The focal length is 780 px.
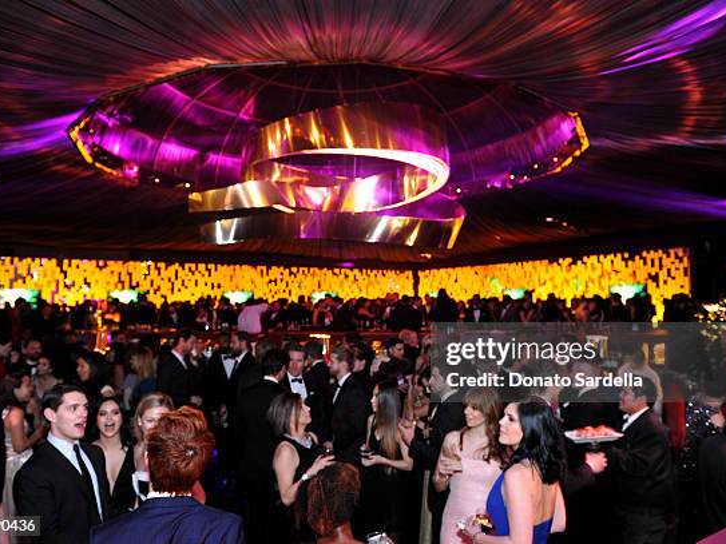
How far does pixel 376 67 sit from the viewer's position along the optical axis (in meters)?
11.1

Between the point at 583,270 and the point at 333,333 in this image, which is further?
the point at 583,270

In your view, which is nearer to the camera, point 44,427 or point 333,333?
point 44,427

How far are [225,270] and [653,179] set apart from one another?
14.0 metres

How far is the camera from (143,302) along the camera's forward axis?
17.2m

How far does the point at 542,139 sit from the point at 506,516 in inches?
336

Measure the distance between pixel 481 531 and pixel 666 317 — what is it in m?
9.15

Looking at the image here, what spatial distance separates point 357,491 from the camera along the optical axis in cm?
322

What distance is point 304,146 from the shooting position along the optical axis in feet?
26.0

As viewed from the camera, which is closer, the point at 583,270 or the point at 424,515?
the point at 424,515

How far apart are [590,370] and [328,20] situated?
325 cm

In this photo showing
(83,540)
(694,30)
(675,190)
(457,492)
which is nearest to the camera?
(83,540)

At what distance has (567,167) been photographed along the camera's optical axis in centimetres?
1023

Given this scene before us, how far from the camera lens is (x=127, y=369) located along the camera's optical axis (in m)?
8.31

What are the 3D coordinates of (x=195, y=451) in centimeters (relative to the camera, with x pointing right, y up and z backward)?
(-52, -56, -243)

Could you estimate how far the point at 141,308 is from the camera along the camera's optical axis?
54.6ft

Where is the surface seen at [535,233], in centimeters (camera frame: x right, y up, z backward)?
(381, 86, -1717)

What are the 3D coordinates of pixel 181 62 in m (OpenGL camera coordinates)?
(-1.49, 1.72, -6.34)

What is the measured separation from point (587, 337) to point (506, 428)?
505cm

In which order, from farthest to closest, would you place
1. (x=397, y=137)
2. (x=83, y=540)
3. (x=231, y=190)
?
(x=231, y=190), (x=397, y=137), (x=83, y=540)

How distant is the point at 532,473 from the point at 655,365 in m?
5.12

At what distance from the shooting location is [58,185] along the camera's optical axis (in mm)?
11146

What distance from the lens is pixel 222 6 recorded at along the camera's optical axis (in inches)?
191
